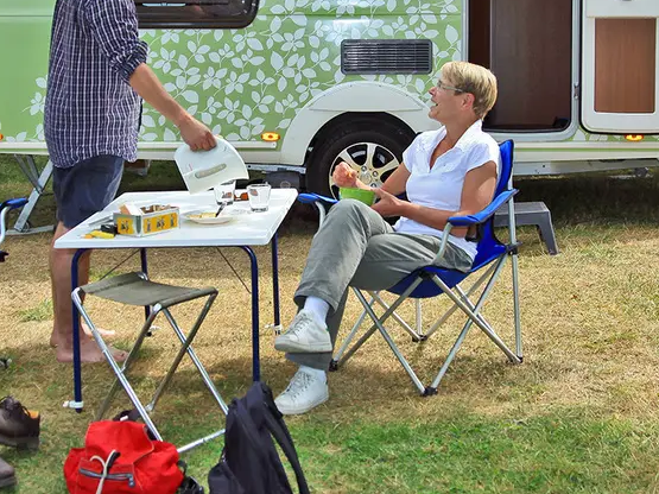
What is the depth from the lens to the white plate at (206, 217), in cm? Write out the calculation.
Edge pixels: (183, 218), (236, 218)
Real span parallel to the image plane ≈ 17.1 cm
Span in pixels = 236 - 183 = 53 px
Focal length ≈ 1140 px
Distance = focal length × real span / span in pixels = 1140 × 17.1 / 53 = 367.8 cm
